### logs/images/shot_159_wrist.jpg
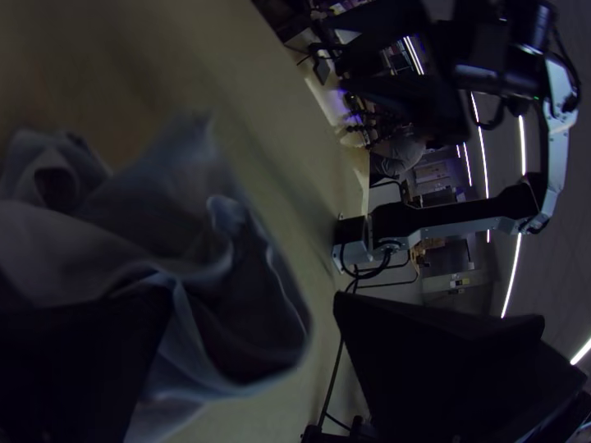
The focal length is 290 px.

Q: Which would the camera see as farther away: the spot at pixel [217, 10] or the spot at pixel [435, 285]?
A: The spot at pixel [435, 285].
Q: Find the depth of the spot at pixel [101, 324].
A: 51 millimeters.
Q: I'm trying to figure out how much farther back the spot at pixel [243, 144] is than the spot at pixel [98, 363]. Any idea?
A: 282 millimeters.
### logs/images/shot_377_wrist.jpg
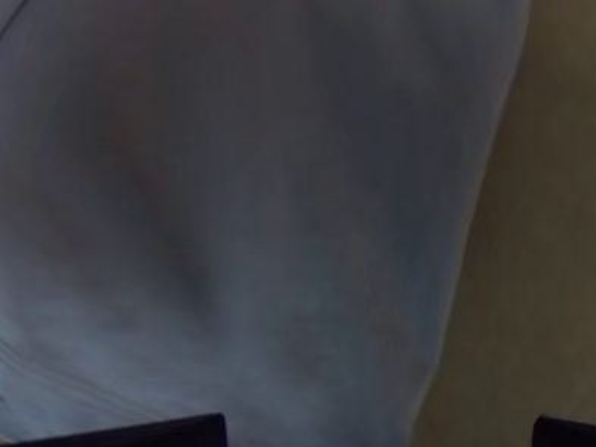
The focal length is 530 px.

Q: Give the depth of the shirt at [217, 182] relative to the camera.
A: 158 millimeters.
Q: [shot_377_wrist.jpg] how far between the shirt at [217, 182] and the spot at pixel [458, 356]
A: 90 millimeters.
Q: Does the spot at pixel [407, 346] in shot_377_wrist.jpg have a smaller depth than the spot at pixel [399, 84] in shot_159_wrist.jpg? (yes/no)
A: Yes.
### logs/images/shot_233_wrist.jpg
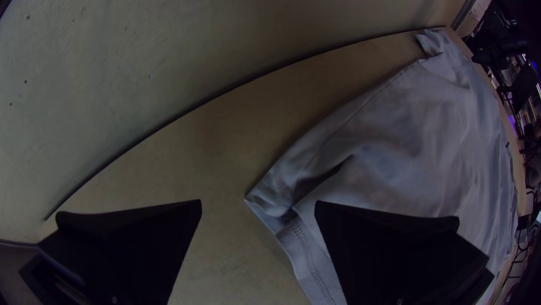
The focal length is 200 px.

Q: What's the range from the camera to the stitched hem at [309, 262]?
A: 136 millimeters.
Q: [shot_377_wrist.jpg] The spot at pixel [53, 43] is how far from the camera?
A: 168 millimeters.
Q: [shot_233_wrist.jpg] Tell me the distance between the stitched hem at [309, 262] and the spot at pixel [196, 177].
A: 117 millimeters.
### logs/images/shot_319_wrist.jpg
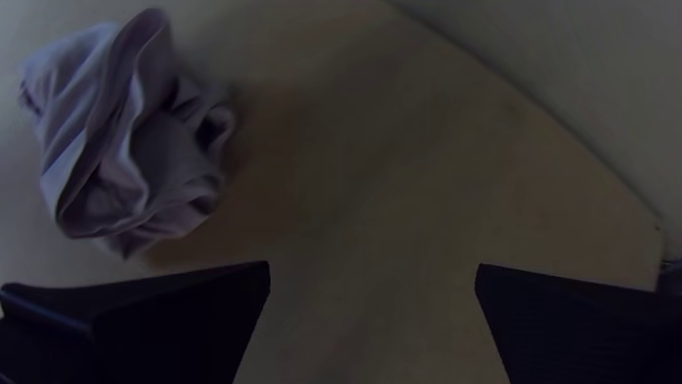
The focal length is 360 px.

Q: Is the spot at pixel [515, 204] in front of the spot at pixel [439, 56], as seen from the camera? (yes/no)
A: Yes.
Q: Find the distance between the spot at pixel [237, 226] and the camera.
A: 301 millimeters.
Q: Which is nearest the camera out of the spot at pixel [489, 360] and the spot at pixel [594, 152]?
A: The spot at pixel [489, 360].
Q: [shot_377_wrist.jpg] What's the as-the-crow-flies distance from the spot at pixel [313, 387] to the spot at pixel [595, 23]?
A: 170 millimeters.
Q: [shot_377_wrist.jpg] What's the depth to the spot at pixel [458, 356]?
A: 149 millimeters.
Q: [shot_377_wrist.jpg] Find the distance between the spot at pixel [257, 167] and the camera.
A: 159 millimeters.
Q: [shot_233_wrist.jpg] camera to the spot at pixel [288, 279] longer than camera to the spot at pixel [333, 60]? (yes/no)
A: No.
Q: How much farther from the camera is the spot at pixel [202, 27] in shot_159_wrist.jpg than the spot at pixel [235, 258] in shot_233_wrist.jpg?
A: 167 millimeters.
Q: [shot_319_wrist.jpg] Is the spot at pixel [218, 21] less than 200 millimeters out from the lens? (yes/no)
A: No.
